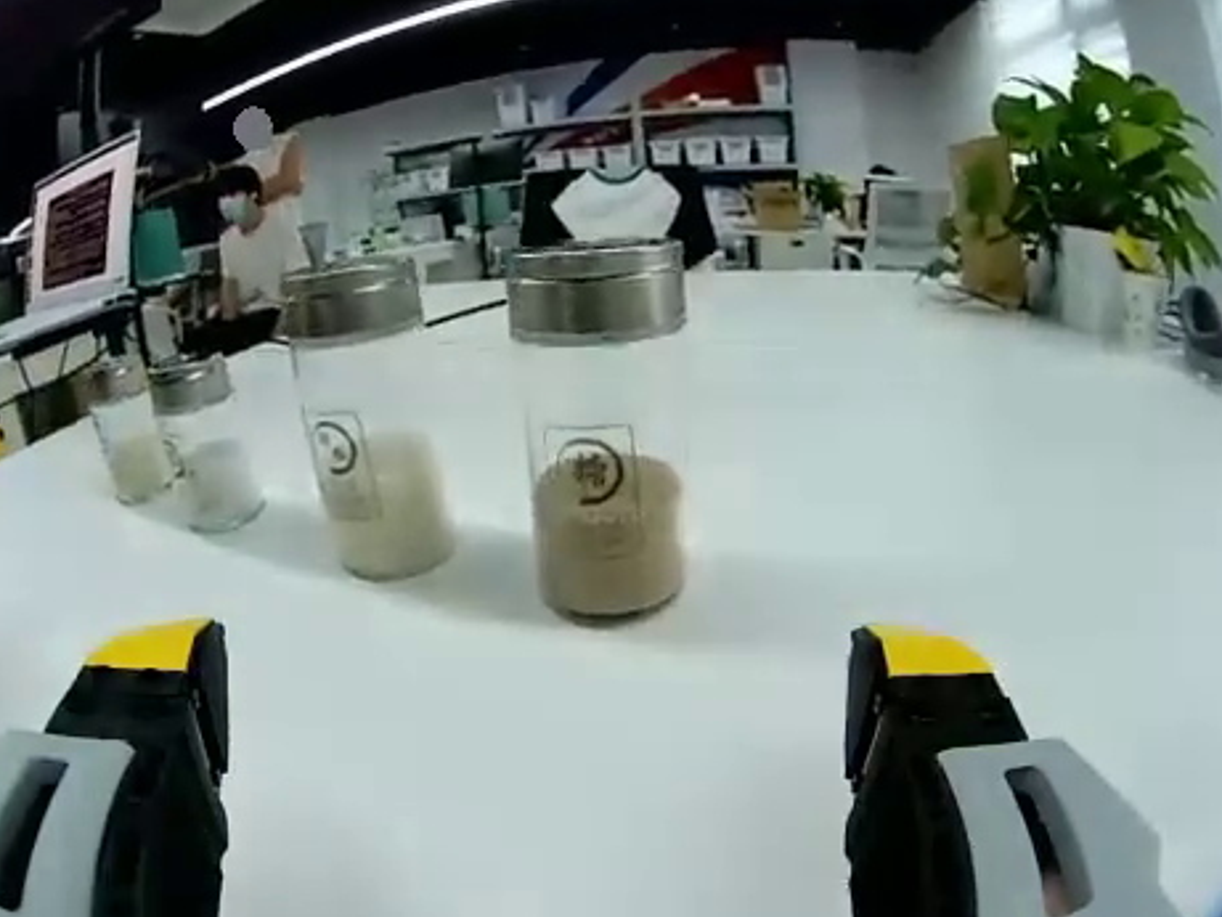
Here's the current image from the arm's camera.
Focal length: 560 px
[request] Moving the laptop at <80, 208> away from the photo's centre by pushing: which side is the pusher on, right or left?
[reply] right
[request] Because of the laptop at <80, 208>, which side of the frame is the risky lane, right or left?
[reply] left
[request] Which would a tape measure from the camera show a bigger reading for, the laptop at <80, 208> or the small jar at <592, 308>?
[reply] the laptop
